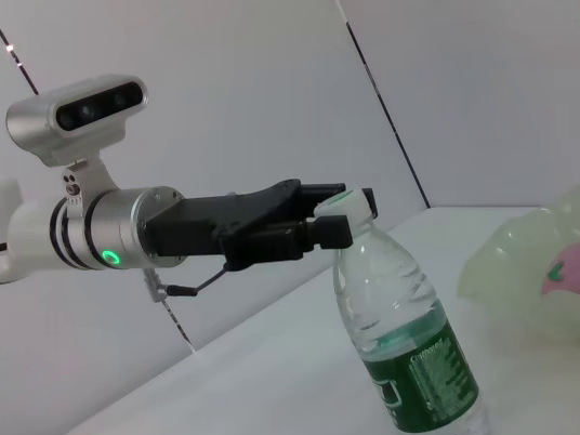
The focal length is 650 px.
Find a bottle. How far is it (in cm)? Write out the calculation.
Position in the image: (393, 313)
Endpoints: (356, 348), (442, 308)
Size in pixels = √((442 − 356)² + (348 − 308)²) = 95 px
Real size ≈ 5.9 cm
Depth = focal length × real size ÷ size in pixels = 650 × 5.9 ÷ 95 = 40.4 cm
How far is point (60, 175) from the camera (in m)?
0.80
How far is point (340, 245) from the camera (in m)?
0.38
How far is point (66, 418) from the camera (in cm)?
83.4
